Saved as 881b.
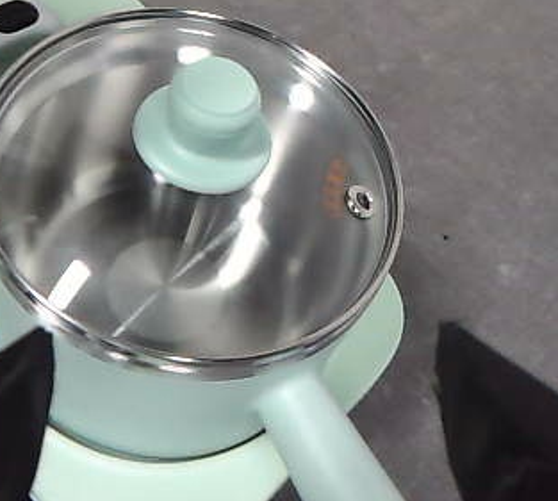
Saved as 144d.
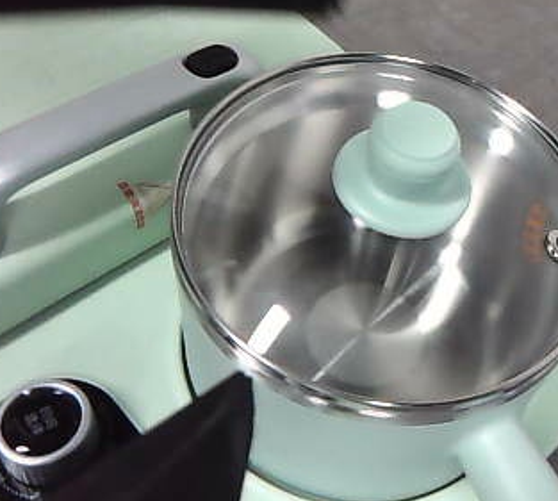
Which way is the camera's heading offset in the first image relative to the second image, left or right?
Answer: Right.
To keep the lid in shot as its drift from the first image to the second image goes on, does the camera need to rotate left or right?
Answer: Right.
